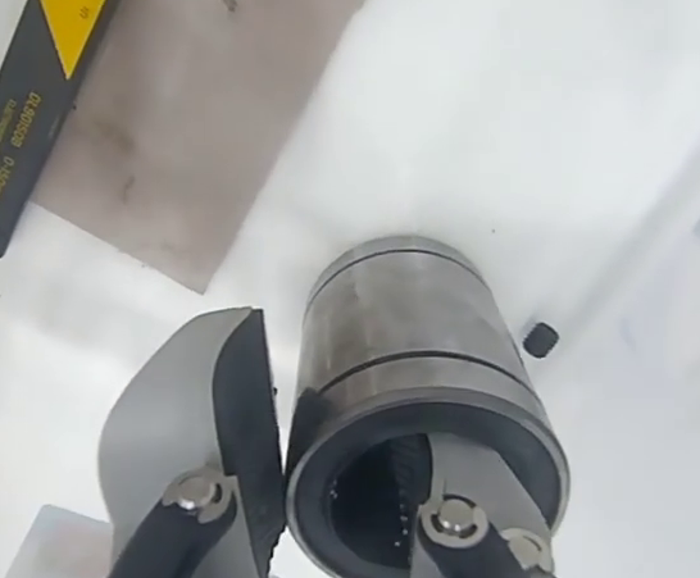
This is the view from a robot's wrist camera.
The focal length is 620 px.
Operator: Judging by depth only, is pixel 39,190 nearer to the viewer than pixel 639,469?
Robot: yes
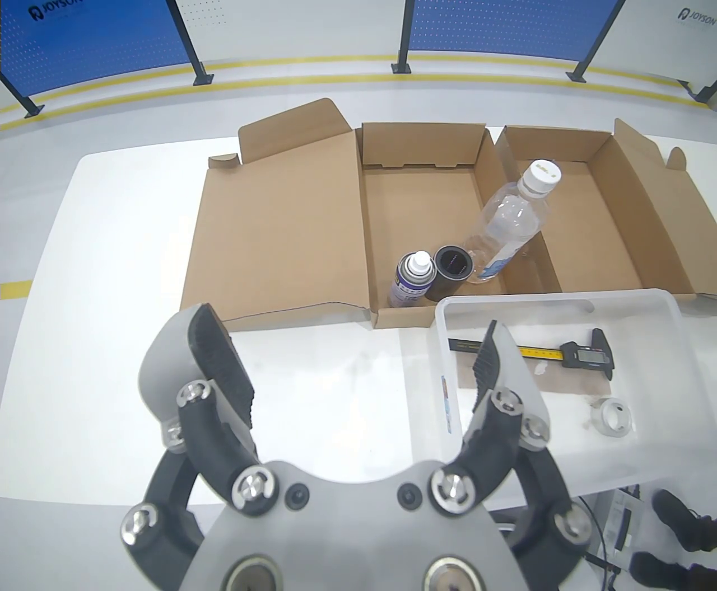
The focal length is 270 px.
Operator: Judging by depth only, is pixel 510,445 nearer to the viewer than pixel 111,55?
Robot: yes
